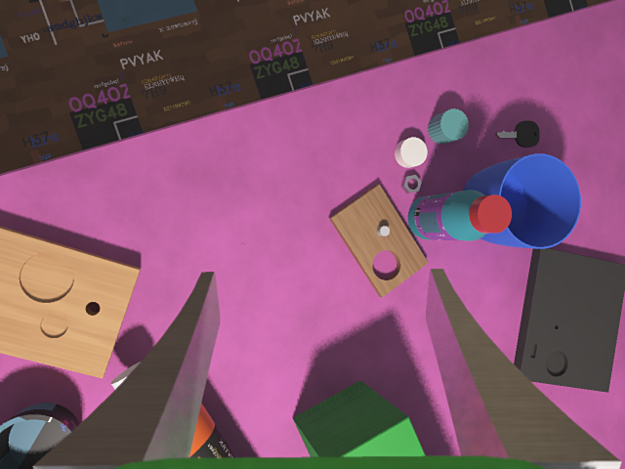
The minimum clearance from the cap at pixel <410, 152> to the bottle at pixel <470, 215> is 30 millimeters.
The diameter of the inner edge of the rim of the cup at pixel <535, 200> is 81 millimeters.
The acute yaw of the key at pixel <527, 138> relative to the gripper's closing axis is 1°.
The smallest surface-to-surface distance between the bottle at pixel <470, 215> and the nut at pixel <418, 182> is 7 millimeters.
